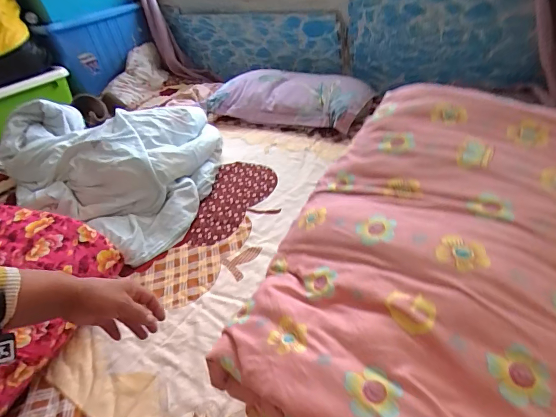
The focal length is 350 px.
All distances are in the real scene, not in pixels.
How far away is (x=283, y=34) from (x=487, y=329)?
1.71 metres

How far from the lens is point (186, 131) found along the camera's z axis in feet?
4.09

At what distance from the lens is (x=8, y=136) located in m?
1.28

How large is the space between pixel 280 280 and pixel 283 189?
0.66 meters

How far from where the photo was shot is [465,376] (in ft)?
1.10

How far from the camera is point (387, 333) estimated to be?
1.242 feet

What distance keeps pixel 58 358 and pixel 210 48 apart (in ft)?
5.26

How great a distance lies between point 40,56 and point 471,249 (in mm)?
1969

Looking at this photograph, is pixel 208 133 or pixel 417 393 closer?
pixel 417 393

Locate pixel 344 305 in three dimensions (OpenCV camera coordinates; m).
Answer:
(0.085, 0.121, 0.434)

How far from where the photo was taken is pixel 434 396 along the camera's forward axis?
0.34m

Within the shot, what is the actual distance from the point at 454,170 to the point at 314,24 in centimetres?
146.5

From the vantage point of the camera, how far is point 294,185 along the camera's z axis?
1.15 meters

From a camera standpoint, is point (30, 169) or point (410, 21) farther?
point (410, 21)

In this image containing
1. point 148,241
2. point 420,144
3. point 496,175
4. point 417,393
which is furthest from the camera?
point 148,241

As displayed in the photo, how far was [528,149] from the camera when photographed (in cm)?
51.6

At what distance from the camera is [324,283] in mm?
462

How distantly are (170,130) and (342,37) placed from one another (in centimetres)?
99.1

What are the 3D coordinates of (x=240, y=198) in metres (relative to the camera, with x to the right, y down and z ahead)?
(-0.119, -0.032, 1.144)

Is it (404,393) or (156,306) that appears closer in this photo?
(404,393)

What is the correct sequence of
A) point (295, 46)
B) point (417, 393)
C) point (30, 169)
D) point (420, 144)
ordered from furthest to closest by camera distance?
point (295, 46) → point (30, 169) → point (420, 144) → point (417, 393)

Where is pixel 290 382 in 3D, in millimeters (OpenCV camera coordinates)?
(15, 194, 389)

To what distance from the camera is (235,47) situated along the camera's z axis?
1869mm
